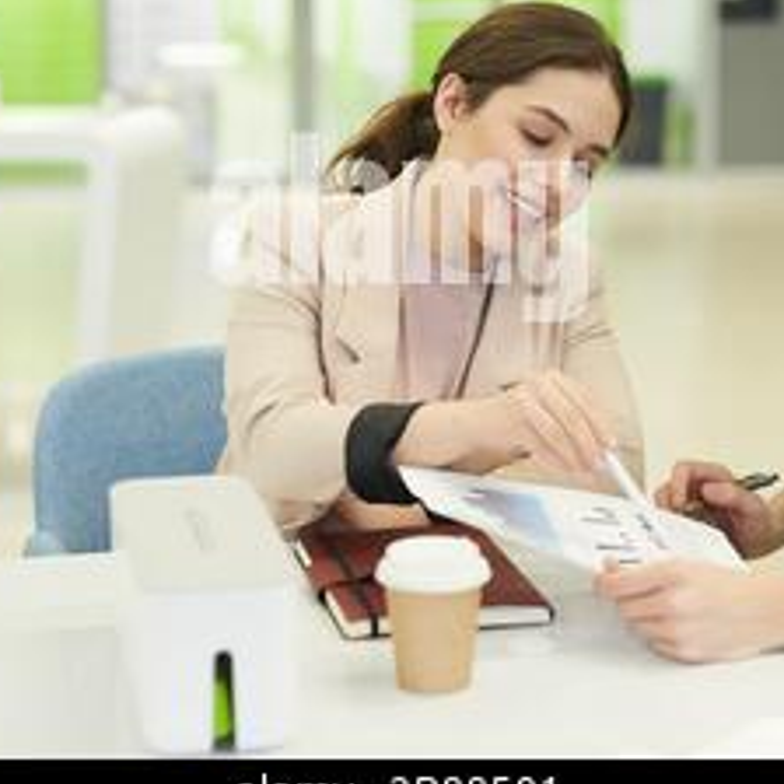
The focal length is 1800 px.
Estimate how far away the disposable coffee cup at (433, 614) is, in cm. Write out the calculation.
Edges: (433, 535), (433, 694)
Actual size ≈ 12.7 cm
Size in the image = 694 - 535 = 159 px
Depth = focal length · actual size / size in the image = 1800 · 12.7 / 159 = 143.8 cm
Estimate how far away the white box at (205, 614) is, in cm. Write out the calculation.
Edges: (199, 475), (221, 750)
Actual size ≈ 20.0 cm
Size in the image = √((221 - 199)² + (750 - 475)²) = 276 px
Depth = focal length · actual size / size in the image = 1800 · 20.0 / 276 = 130.4 cm
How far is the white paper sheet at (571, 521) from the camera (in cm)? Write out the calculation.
Edges: (420, 503), (741, 557)
Actual size ≈ 28.7 cm
Size in the image = √((741 - 420)² + (557 - 503)²) = 326 px
Depth = focal length · actual size / size in the image = 1800 · 28.7 / 326 = 158.5 cm
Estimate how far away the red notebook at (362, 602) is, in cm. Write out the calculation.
Edges: (291, 542), (555, 617)
Actual size ≈ 25.1 cm
Size in the image = √((555 - 291)² + (617 - 542)²) = 274 px
Depth = focal length · actual size / size in the image = 1800 · 25.1 / 274 = 164.9 cm
